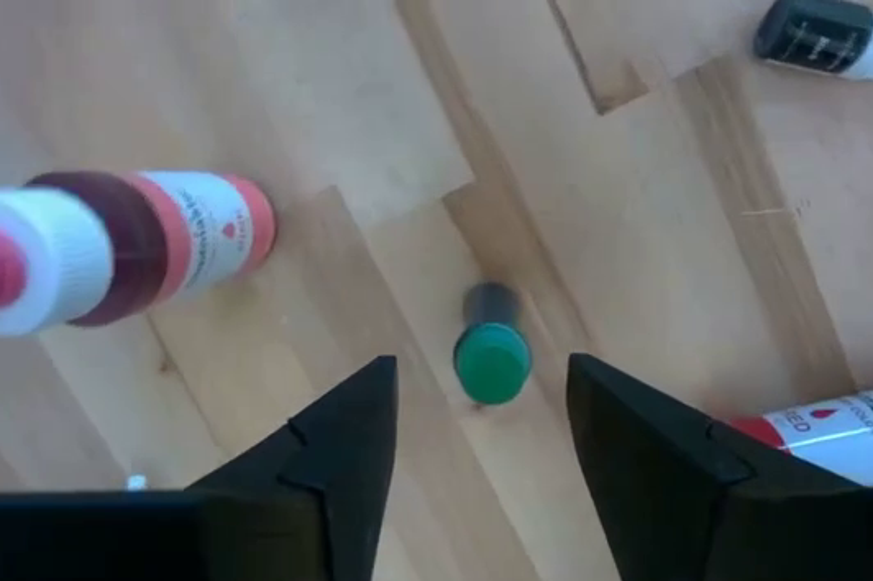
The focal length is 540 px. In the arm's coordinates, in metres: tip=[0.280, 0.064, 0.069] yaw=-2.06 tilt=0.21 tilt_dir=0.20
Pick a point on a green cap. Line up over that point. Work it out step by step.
Green cap: pixel (491, 352)
Going straight down, the gripper lands at: (497, 357)
Gap right in the picture ~ -0.002 m
Gap up in the picture ~ 0.001 m
Picture right, in the arm's axes = (cos(yaw), sin(yaw)) = (cos(-2.06), sin(-2.06)) = (-0.470, -0.883)
Picture up, in the arm's axes = (-sin(yaw), cos(yaw)) = (0.883, -0.470)
Move = gap right * picture right + gap up * picture up = -0.002 * (-0.470, -0.883) + 0.001 * (0.883, -0.470) = (0.002, 0.001) m
Target = tip + move = (0.280, 0.064) + (0.002, 0.001) = (0.282, 0.065) m
Length of the move = sqrt(0.002**2 + 0.001**2) = 0.002 m
Lined up before the move (within 0.02 m)? 0.002 < 0.02, so yes
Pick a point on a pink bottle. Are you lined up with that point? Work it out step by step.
Pink bottle: pixel (79, 247)
Going straight down, the gripper lands at: (497, 357)
Gap right in the picture ~ -0.079 m
Gap up in the picture ~ 0.029 m
Picture right, in the arm's axes = (cos(yaw), sin(yaw)) = (cos(-2.06), sin(-2.06)) = (-0.470, -0.883)
Picture up, in the arm's axes = (-sin(yaw), cos(yaw)) = (0.883, -0.470)
Move = gap right * picture right + gap up * picture up = -0.079 * (-0.470, -0.883) + 0.029 * (0.883, -0.470) = (0.063, 0.056) m
Target = tip + move = (0.280, 0.064) + (0.063, 0.056) = (0.343, 0.120) m
Length of the move = sqrt(0.063**2 + 0.056**2) = 0.084 m
Lined up (within 0.02 m)? 0.084 >= 0.02, so no
